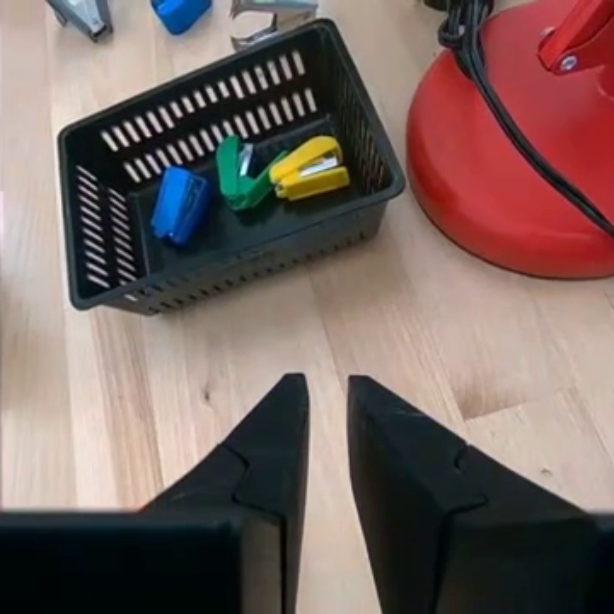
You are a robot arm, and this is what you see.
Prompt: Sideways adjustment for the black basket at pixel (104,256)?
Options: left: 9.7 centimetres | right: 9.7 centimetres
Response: left: 9.7 centimetres

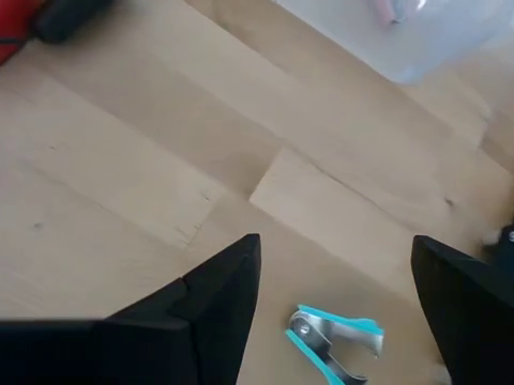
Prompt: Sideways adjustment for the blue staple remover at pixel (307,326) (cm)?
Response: left: 1.0 centimetres

